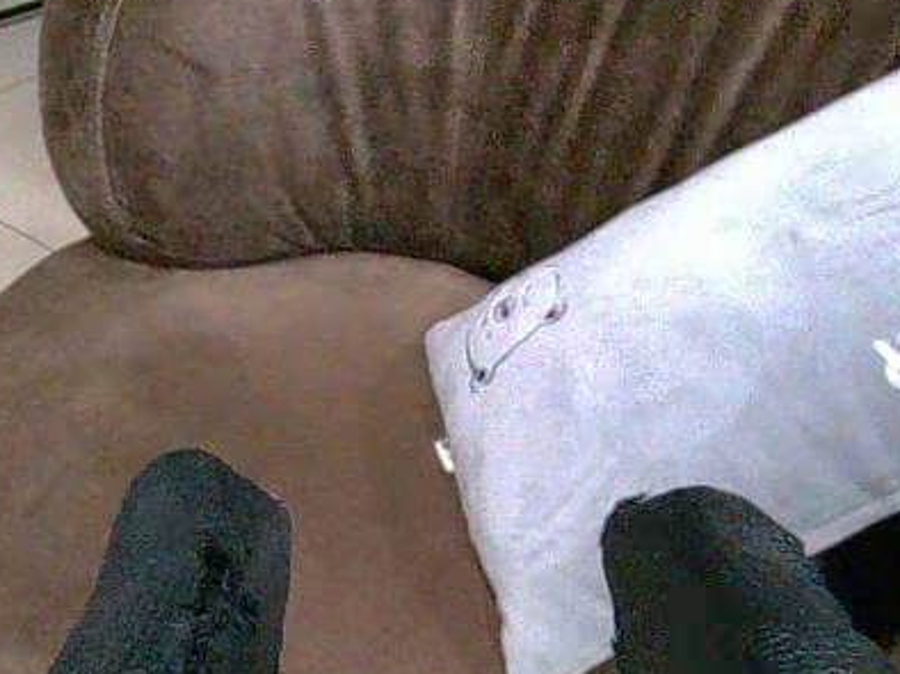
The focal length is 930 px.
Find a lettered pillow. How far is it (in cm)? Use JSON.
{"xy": [846, 327], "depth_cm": 40.0}
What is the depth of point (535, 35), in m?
0.652
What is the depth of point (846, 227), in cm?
41.5
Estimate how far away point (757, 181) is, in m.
0.462
